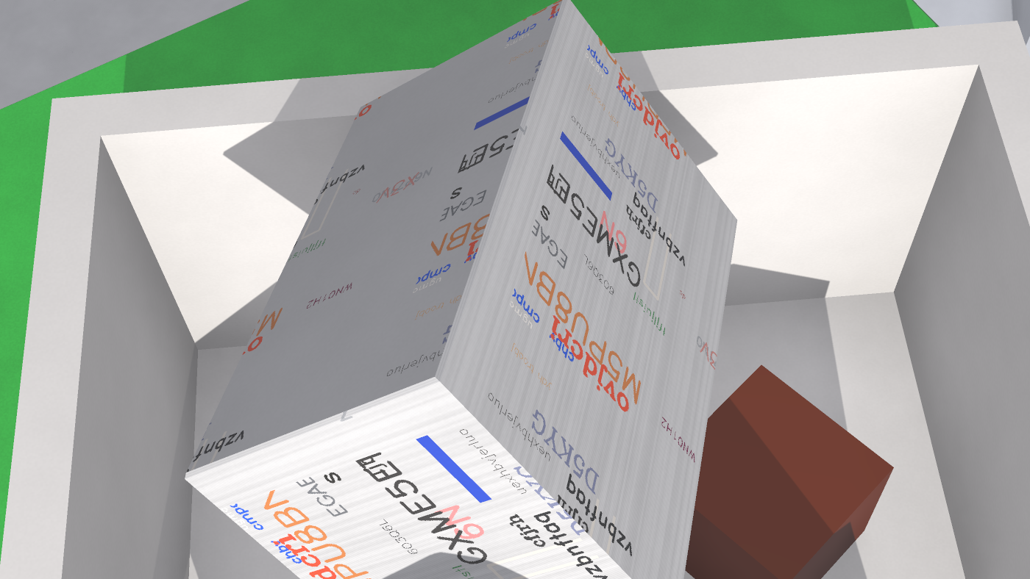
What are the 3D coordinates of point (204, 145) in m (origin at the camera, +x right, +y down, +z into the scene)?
(-0.083, -0.039, 0.387)

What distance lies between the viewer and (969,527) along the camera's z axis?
1.390 feet

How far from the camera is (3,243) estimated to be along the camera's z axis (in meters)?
0.509

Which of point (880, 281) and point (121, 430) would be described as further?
point (880, 281)

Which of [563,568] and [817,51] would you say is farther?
[817,51]

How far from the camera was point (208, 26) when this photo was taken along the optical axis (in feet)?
1.830

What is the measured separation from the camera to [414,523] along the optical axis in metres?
0.286

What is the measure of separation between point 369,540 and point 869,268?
9.23 inches

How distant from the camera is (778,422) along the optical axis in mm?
408

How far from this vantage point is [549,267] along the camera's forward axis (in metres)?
0.298

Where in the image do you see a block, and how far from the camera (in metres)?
(779,487), 0.398 metres

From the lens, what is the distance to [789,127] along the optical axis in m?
0.400

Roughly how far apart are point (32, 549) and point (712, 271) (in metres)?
0.172

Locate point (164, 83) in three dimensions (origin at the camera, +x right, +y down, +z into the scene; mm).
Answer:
(-132, -77, 544)

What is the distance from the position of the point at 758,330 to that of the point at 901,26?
0.148 m

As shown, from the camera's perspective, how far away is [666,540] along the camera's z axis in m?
0.299

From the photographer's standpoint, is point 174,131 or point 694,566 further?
point 694,566

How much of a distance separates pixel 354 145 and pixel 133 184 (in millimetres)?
75
